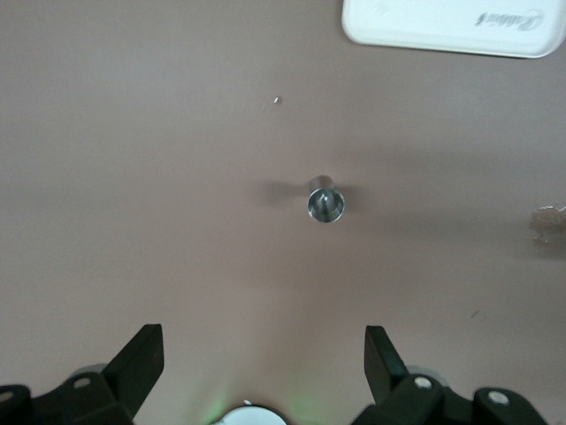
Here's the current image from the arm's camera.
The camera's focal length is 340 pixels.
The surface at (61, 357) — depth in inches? approx. 26.1 in
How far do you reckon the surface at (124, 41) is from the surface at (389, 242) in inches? approx. 20.3 in
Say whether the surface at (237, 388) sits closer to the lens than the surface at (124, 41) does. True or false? false
